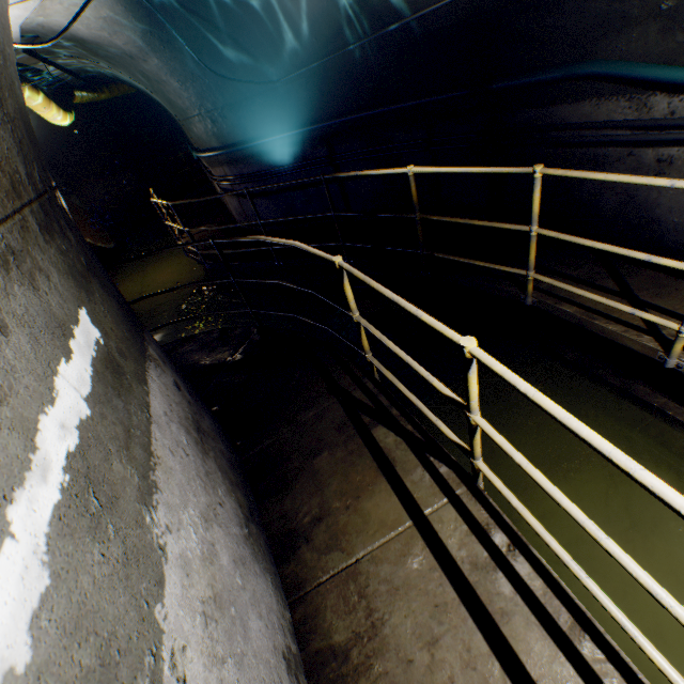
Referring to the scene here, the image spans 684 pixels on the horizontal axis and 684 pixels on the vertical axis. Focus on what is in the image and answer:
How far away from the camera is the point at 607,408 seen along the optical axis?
3275 mm

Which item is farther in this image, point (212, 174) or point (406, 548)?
point (212, 174)

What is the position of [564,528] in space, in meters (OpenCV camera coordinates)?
(1.80, 1.51, 2.77)

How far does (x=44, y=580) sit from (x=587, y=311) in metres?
3.80

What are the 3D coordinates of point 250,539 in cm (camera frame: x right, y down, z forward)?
(-54, 118, 204)

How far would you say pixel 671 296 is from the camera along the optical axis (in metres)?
2.96

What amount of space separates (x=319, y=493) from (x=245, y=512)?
55cm

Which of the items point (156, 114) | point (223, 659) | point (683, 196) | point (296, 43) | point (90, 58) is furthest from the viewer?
point (156, 114)

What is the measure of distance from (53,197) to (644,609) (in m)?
4.34

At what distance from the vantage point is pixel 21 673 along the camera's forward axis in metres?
0.57

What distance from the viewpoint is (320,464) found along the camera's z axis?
8.86ft

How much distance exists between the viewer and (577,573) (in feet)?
5.17

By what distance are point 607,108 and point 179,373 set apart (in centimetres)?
452

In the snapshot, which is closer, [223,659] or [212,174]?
[223,659]

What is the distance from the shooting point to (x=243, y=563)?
173 centimetres

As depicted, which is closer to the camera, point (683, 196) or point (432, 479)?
point (432, 479)

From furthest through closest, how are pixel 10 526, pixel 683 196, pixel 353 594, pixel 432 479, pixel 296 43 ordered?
pixel 296 43 → pixel 683 196 → pixel 432 479 → pixel 353 594 → pixel 10 526

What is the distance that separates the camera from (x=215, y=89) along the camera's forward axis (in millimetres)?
5457

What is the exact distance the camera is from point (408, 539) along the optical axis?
213 centimetres

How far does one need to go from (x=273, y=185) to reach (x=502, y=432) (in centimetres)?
437

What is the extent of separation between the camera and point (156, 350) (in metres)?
2.32

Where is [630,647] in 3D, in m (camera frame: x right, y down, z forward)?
(1.86, 1.97, 2.20)

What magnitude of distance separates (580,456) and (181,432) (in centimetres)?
337
